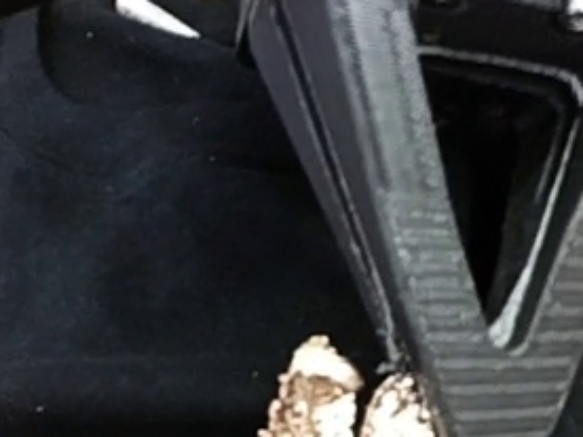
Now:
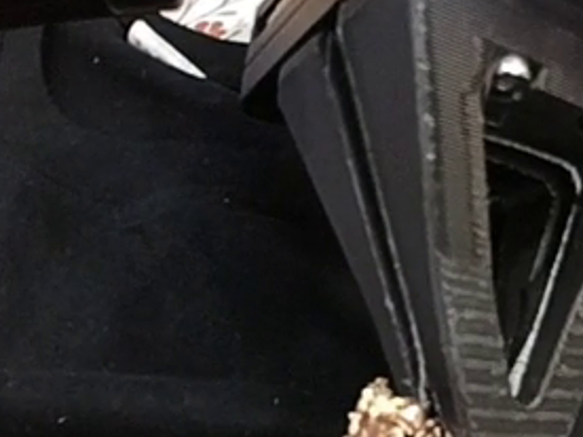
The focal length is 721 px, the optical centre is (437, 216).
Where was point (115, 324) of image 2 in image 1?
[105, 299]
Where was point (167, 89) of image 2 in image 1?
[157, 53]
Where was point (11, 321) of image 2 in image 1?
[8, 308]
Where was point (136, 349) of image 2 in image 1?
[125, 323]
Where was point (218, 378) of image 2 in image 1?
[206, 346]
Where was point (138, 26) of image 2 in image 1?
out of view
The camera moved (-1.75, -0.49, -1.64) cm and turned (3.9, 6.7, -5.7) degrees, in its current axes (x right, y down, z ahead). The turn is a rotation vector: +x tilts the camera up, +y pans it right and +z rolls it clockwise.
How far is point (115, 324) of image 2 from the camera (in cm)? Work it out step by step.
In image 1: (105, 299)
Lens distortion: too large to triangulate
Depth by eye ≈ 15.1 cm
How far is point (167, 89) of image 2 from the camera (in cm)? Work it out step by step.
In image 1: (157, 53)
Lens distortion: too large to triangulate
Depth by eye ≈ 20.2 cm
